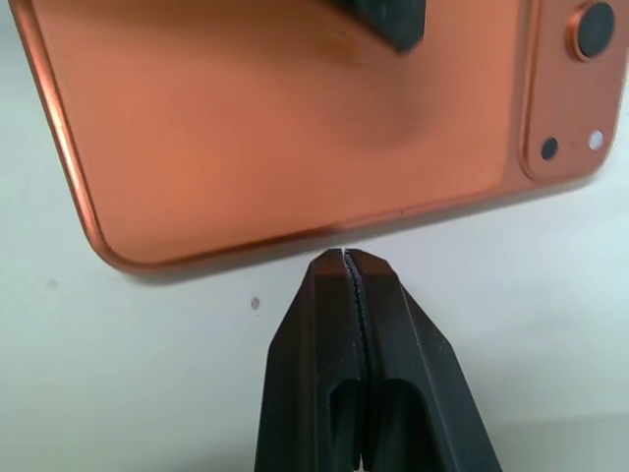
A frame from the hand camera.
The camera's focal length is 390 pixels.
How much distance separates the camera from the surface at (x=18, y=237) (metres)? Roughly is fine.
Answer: 0.09 m
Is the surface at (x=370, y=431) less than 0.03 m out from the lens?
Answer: nope
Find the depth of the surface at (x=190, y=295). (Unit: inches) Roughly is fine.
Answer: 4 in
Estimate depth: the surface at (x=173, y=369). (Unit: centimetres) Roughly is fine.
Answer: 9 cm
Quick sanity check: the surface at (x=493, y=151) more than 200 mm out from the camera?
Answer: nope
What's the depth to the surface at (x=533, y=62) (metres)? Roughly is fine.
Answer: 0.11 m
